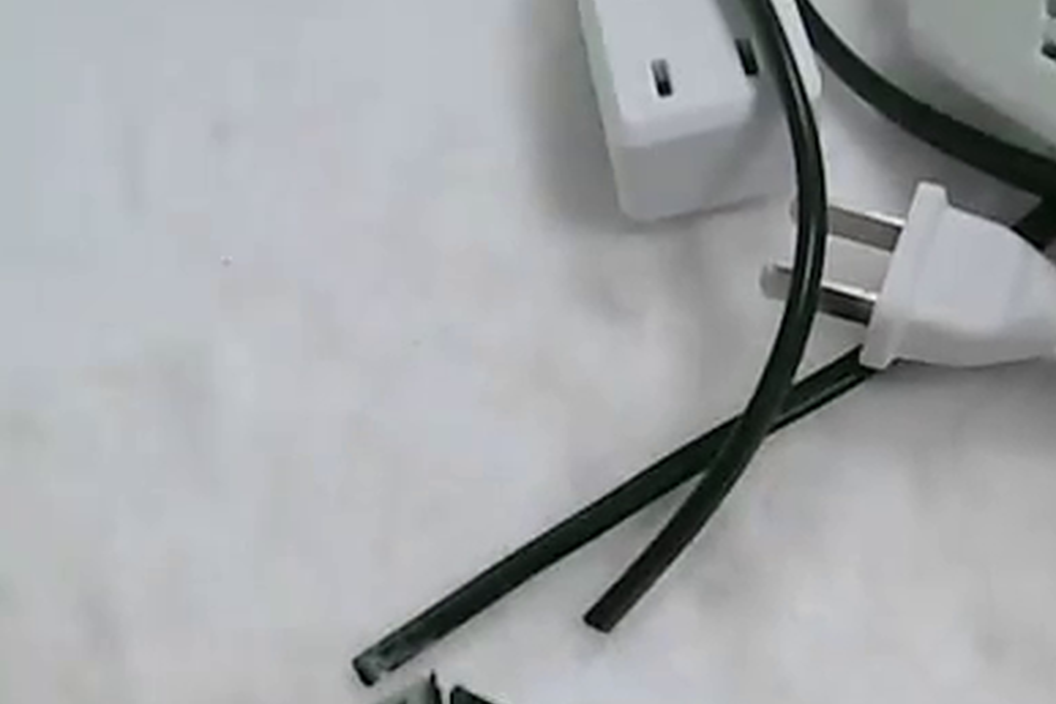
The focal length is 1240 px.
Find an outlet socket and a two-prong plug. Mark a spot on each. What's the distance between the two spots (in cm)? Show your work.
Outlet socket: pixel (678, 12), depth ≈ 15.6 cm
Two-prong plug: pixel (970, 293), depth ≈ 14.1 cm
Difference in the image plane ≈ 4.9 cm
Depth difference = 15.6 - 14.1 = 1.5 cm
Total distance = √(difference in the image plane² + depth difference²) = √(4.9² + 1.5²) = 5.1 cm
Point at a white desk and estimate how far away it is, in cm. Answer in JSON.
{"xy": [55, 255], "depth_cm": 17.8}
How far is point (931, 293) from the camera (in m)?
0.141
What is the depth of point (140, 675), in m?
0.158
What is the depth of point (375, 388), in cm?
16.3
